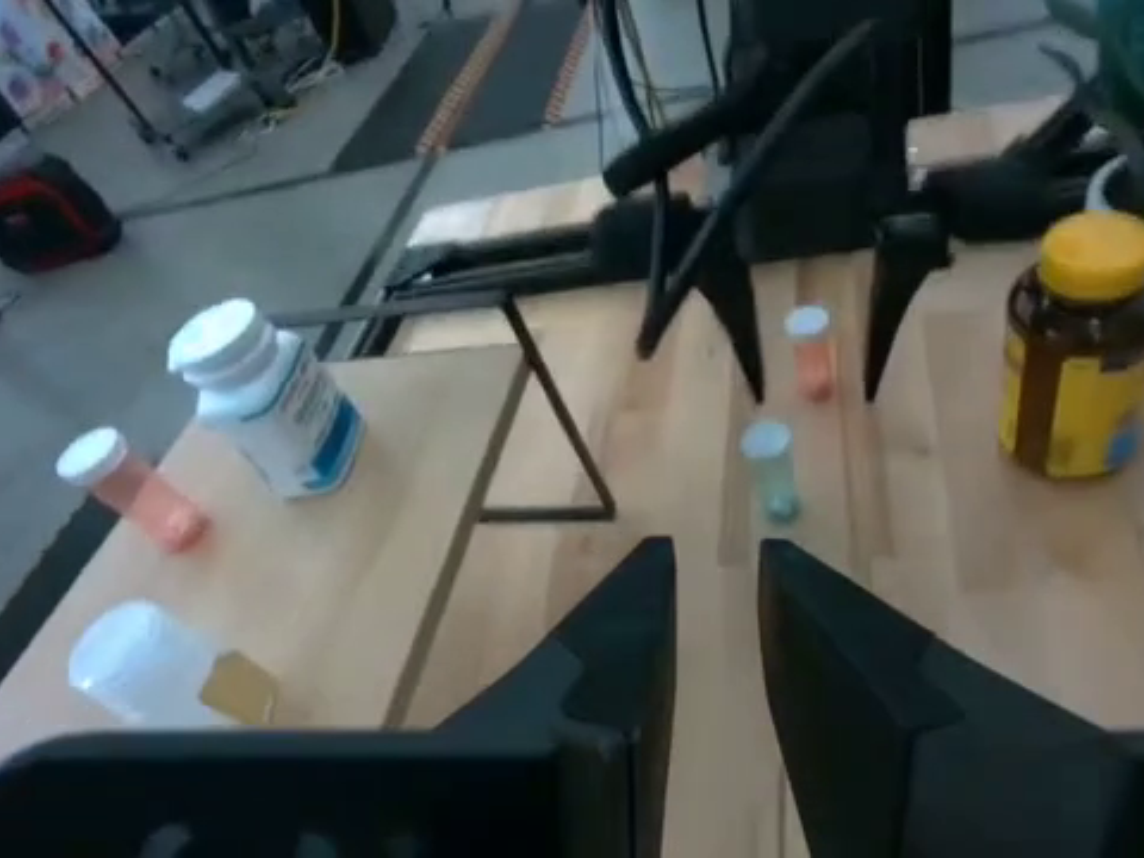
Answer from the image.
Is the pink vial at <103, 468> lost if only the left half of the frame is kept? No.
The pink vial at <103, 468> would vanish from the frame earliest under a pan in which direction, right or left? Right.
Should someone behind the camera, looking the same way, grab the white bottle at <272, 403> with their right or left hand if they want to reach across their body? Right.
